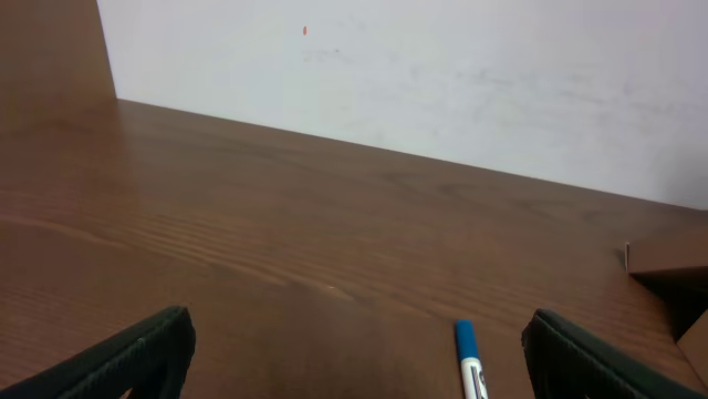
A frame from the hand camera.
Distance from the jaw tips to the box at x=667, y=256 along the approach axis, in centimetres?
24.2 cm
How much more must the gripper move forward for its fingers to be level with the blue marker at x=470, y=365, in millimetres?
113 mm
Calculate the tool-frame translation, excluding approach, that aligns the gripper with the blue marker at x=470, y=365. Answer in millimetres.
right by 85 mm, down by 153 mm
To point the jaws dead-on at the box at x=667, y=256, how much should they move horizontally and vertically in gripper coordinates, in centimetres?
right by 32.9 cm, down by 14.7 cm
